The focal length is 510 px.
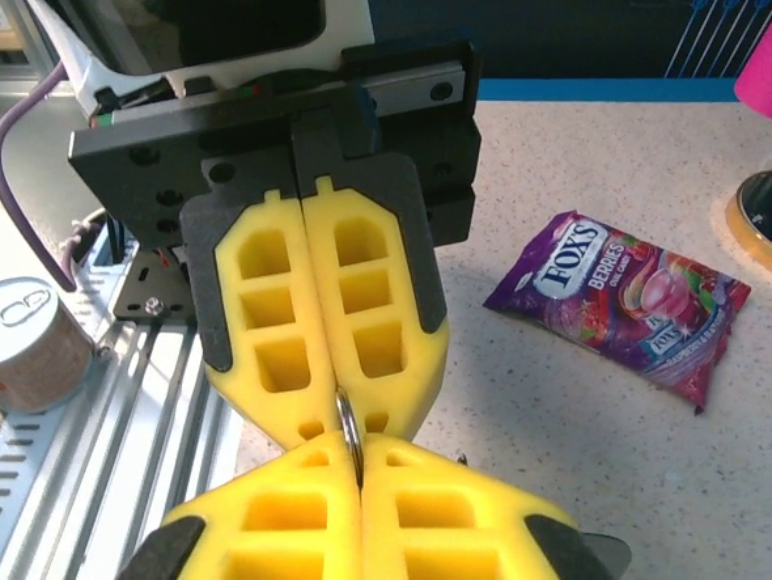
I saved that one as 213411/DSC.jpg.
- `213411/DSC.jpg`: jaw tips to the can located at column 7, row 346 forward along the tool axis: 19.5 cm
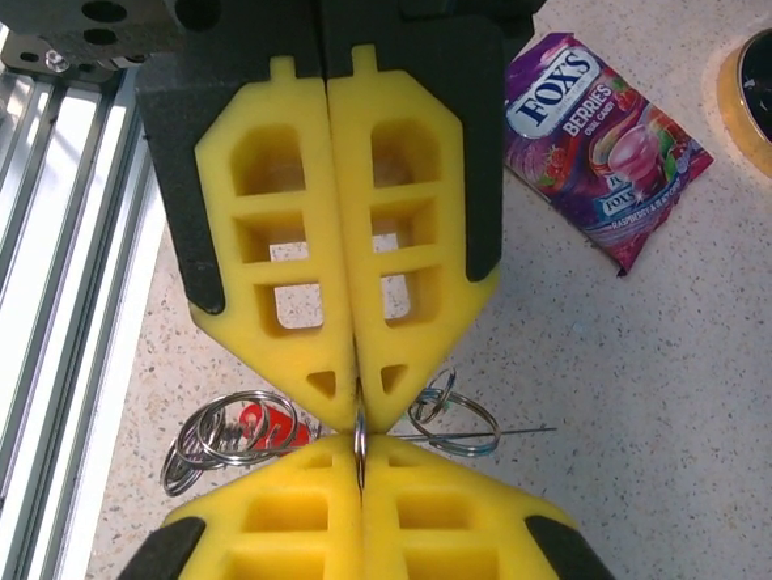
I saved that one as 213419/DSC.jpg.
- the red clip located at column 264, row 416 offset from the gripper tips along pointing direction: 15.7 cm
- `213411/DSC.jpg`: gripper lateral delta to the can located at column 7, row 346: left 22.0 cm
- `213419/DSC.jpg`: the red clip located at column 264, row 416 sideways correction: left 5.4 cm
